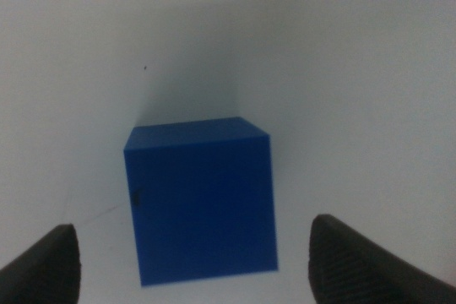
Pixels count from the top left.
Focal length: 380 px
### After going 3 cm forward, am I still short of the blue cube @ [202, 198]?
No.

